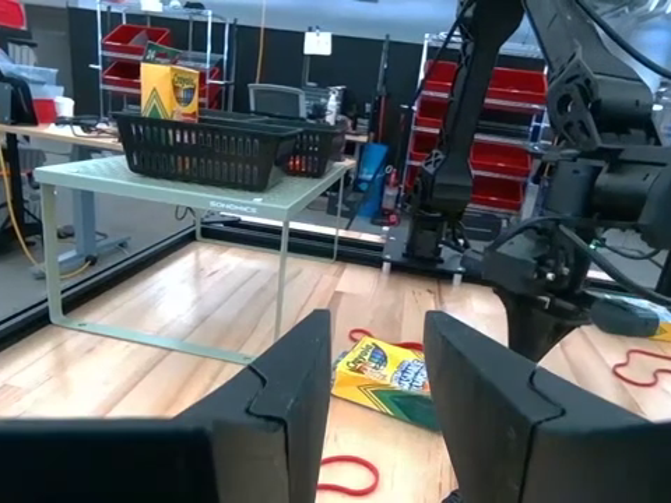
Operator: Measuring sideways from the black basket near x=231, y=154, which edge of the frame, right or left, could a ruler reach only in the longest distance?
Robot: right
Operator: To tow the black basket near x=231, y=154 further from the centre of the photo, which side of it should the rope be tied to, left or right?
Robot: left
